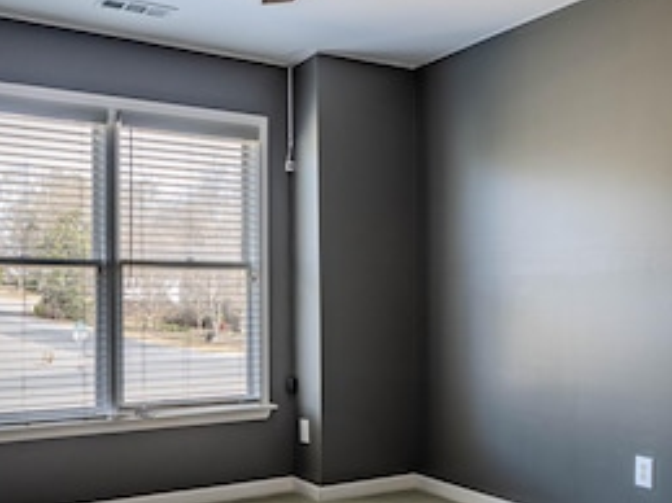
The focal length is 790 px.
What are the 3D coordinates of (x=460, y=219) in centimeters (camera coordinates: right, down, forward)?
(68, -17, 442)

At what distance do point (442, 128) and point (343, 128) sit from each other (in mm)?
558

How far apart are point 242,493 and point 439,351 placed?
1370mm

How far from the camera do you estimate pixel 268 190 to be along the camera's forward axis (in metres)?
4.55

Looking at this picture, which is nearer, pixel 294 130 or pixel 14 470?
pixel 14 470

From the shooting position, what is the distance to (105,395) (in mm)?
3970

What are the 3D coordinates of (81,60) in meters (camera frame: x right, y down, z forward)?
(-1.29, -0.95, 4.02)

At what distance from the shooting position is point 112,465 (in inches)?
155

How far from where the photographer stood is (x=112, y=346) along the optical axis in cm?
400

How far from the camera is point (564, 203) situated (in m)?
3.83

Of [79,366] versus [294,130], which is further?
[294,130]

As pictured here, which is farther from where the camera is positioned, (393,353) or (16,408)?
(393,353)

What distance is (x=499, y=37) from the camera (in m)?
4.20

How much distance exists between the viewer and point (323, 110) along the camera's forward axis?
176 inches

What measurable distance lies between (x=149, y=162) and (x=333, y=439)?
71.0 inches

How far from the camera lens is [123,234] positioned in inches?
160

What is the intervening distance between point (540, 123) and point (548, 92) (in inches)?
5.8

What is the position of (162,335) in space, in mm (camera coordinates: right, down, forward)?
(-933, 456, 4164)

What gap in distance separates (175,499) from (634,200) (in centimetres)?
269

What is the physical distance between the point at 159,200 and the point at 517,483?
2.35 m

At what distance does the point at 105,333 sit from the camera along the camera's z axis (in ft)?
13.1
